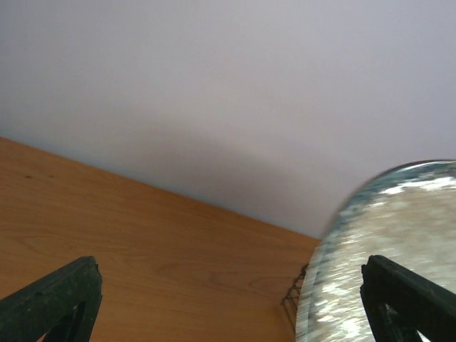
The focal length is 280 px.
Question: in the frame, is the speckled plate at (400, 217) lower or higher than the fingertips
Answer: The speckled plate at (400, 217) is higher in the frame.

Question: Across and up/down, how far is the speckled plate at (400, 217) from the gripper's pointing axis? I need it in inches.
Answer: Move the gripper 5.3 inches right and 2.1 inches down.

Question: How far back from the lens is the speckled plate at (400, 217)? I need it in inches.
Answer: 8.6 inches.

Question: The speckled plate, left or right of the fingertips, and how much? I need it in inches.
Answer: Around 5.3 inches right.

